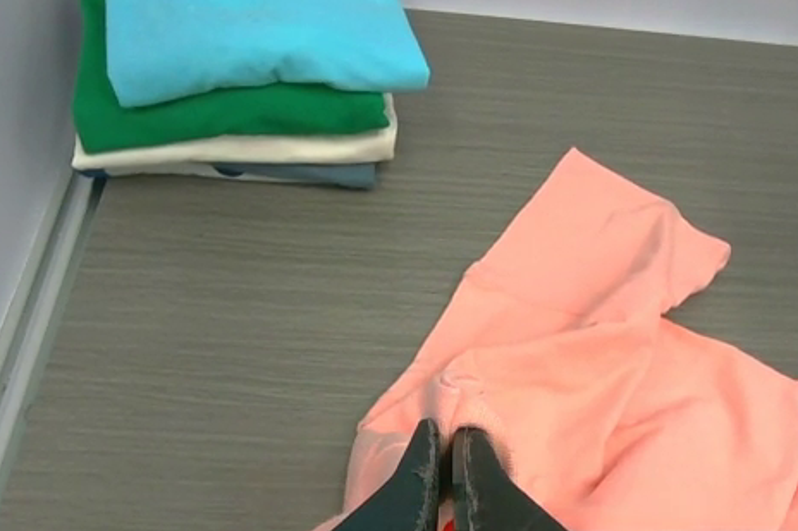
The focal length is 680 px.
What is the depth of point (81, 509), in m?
0.422
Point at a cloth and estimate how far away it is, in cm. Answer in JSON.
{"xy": [203, 14], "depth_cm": 45.9}
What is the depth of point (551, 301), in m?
0.528
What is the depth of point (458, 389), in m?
0.157
